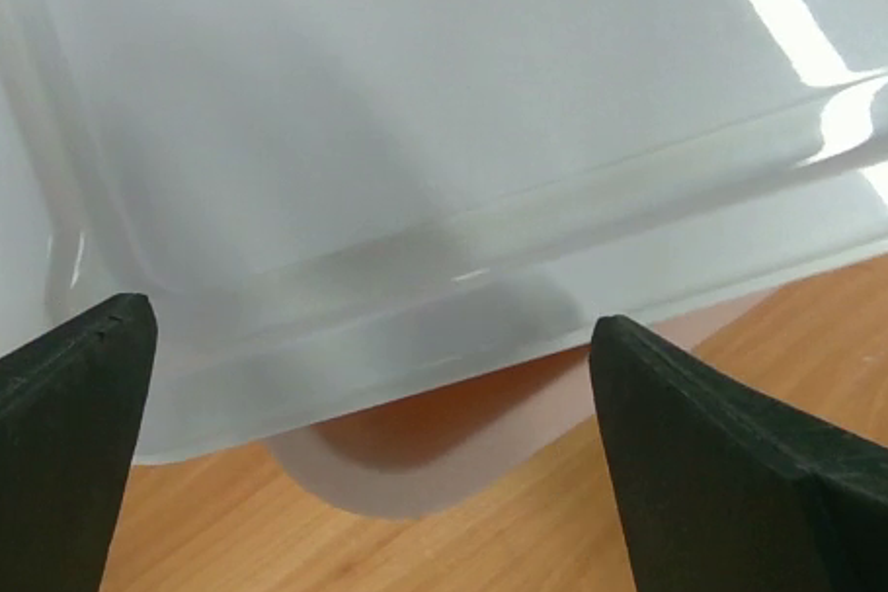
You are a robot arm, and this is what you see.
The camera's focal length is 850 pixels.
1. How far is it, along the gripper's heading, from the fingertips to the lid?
about 4.1 cm
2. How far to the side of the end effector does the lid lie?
0.9 cm right
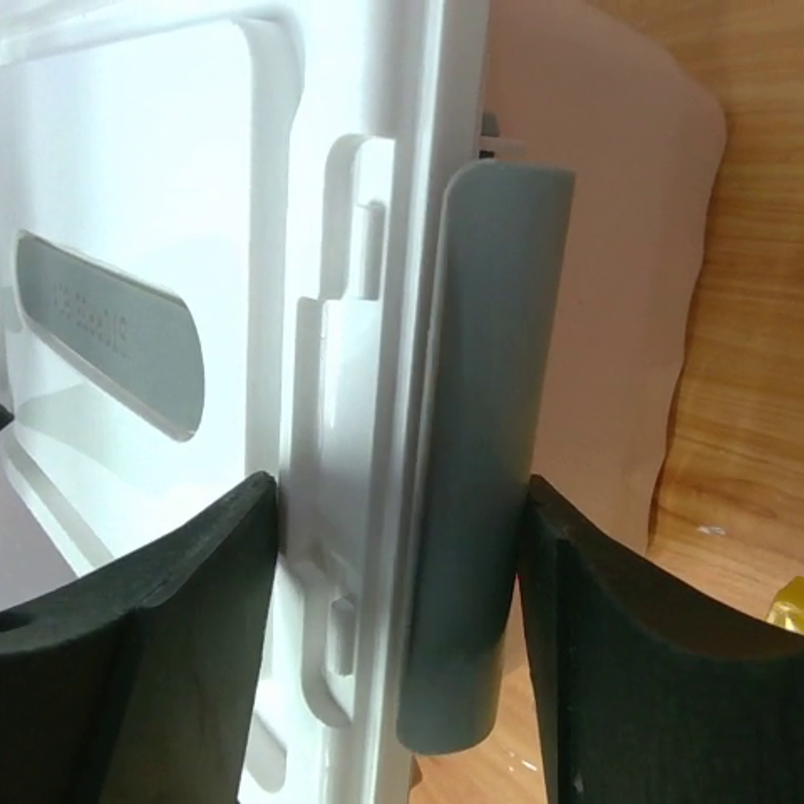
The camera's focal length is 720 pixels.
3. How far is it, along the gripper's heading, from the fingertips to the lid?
about 4.4 cm
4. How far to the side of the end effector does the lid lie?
3.3 cm left
